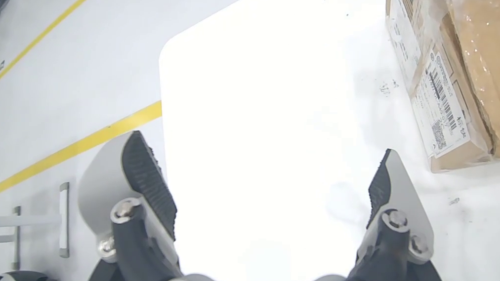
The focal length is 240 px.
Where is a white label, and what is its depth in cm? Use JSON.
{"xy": [442, 124], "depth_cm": 20.7}
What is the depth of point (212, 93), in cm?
45.4
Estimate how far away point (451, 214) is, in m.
0.273
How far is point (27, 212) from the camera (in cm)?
164.7
